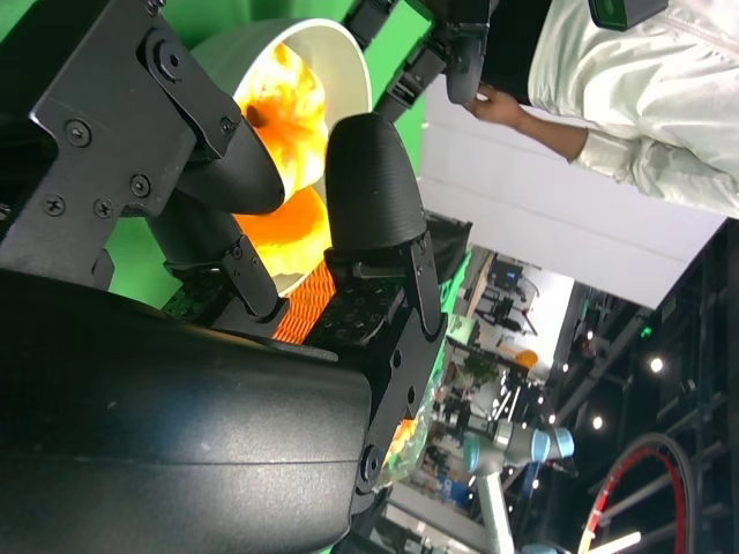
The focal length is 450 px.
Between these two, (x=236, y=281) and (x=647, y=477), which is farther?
(x=647, y=477)

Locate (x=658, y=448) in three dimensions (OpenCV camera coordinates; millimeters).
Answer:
(2790, 1704, 4367)

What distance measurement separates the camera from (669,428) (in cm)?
434.2

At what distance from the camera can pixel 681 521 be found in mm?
3631

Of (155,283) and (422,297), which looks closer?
(422,297)

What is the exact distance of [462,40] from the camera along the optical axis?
312 millimetres

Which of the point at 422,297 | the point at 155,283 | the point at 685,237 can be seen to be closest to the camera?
the point at 422,297

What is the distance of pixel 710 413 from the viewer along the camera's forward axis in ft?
12.326

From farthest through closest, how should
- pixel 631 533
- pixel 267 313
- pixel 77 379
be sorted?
pixel 631 533 → pixel 267 313 → pixel 77 379

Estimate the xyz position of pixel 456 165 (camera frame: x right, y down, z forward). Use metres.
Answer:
(0.478, -0.650, 2.645)

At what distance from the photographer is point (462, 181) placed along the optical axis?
2.686 meters

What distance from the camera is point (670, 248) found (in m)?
2.295

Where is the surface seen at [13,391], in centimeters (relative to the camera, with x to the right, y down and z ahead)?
(-3.6, 1.2, 4.4)

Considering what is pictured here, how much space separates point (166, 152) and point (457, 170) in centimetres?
270.5

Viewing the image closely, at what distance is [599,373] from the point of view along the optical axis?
5.451 m

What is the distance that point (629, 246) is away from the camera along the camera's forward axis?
239.5 cm

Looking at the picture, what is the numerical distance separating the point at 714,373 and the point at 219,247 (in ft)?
16.141

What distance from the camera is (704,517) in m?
3.343

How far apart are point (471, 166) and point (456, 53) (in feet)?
7.823

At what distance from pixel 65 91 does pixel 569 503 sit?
20.332ft

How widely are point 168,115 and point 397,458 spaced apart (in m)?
1.033

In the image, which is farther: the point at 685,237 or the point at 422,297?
the point at 685,237
